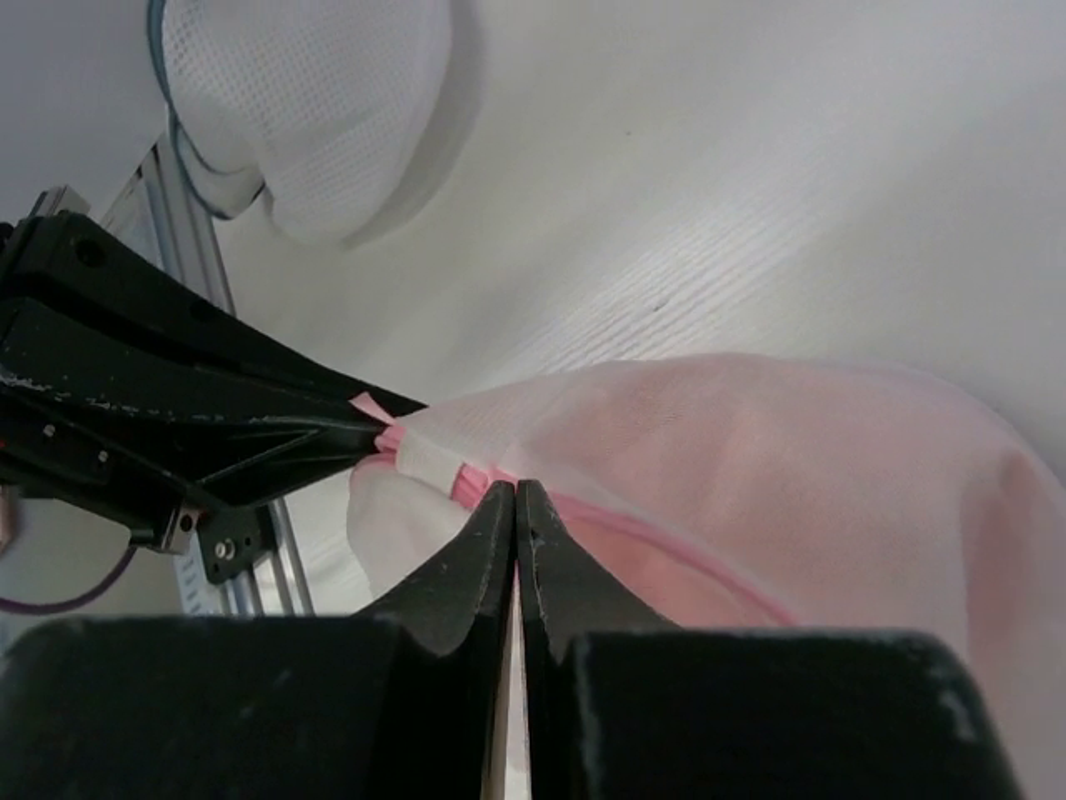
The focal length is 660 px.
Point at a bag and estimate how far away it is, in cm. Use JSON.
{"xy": [302, 99], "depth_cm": 32.9}
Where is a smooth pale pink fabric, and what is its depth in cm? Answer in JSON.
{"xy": [753, 490], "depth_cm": 22.7}
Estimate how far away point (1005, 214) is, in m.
0.210
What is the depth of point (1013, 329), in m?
0.206
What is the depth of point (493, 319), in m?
0.334
